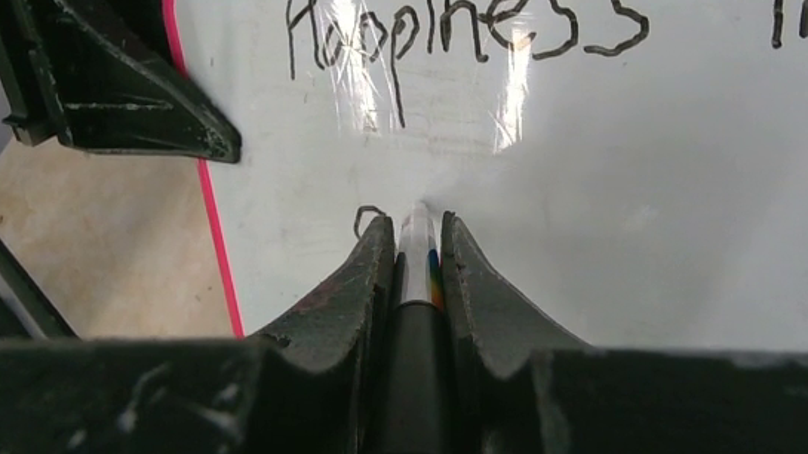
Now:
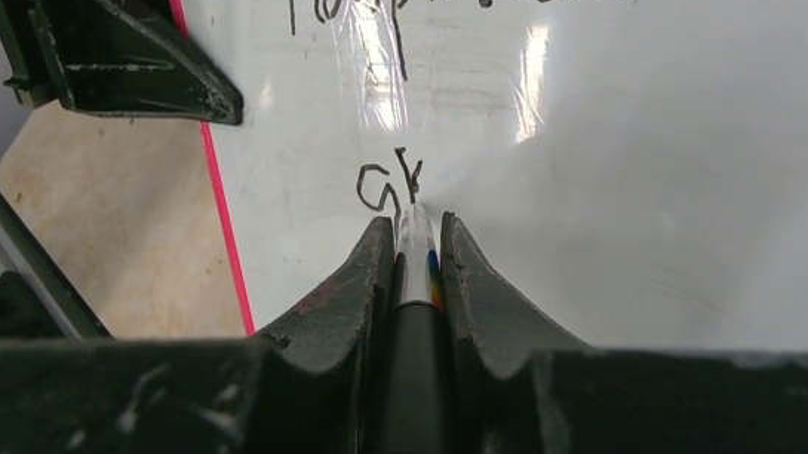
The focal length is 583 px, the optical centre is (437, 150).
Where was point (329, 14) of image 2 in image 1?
[329, 61]
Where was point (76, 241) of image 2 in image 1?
[61, 265]
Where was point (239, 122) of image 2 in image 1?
[237, 160]
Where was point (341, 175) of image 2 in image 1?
[338, 215]
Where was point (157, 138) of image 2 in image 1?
[145, 162]
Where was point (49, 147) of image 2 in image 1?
[33, 169]
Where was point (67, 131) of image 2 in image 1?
[51, 153]
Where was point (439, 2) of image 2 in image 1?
[437, 55]
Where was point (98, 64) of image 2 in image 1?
[97, 103]
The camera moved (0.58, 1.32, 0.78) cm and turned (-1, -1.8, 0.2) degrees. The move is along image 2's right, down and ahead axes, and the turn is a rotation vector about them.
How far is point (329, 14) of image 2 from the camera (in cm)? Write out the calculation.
Same point in image 1: (329, 61)
Lens distortion: small
Without the rotation = (329, 61) rotated by (1, 1.8, -0.2) degrees = (347, 51)
Shift in y = 51 - 14 = 37 px
Pixels from centre = 51 - 150 = -99 px
Depth = (focal length · move down - pixels from centre · move ahead) / shift = (583 · 1.32 - (-99) · 0.78) / 37 = (769.56 - (-77.22)) / 37 = 846.78 / 37 = 22.9 cm
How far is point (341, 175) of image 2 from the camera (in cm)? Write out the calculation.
Same point in image 1: (338, 215)
Lens distortion: small
Without the rotation = (338, 215) rotated by (1, 1.8, -0.2) degrees = (357, 205)
Shift in y = 205 - 175 = 30 px
Pixels from centre = 205 - 150 = 55 px
Depth = (focal length · move down - pixels from centre · move ahead) / shift = (583 · 1.32 - 55 · 0.78) / 30 = (769.56 - 42.9) / 30 = 726.66 / 30 = 24.2 cm
